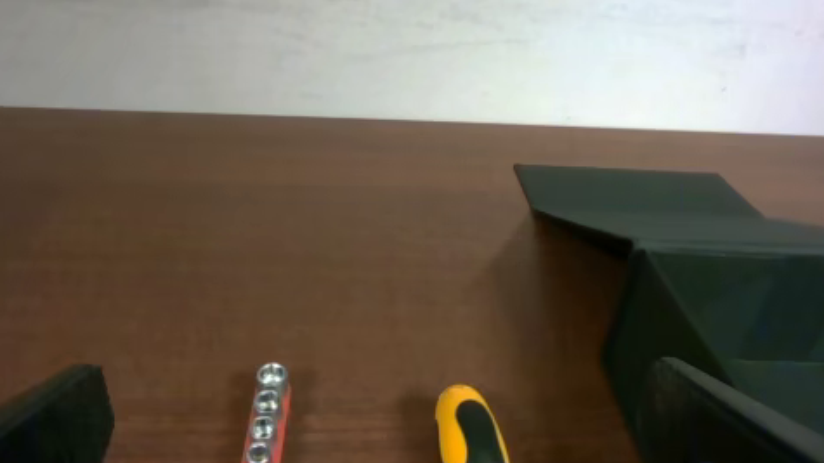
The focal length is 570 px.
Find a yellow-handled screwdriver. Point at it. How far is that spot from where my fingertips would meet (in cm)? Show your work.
Where the fingertips would meet: pixel (374, 392), depth ≈ 9.5 cm
Yellow-handled screwdriver: pixel (472, 444), depth ≈ 24.5 cm
Ahead = object depth - fingertip depth = 24.5 - 9.5 = 15.0 cm
Right of the fingertips ≈ 4.2 cm
Down from the fingertips ≈ 7.6 cm
Total distance = √(ahead² + right² + down²) = √(15.0² + 4.2² + 7.6²) = 17.3 cm
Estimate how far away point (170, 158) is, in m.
0.526
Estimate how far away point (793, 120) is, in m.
0.648
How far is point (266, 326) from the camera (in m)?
0.342
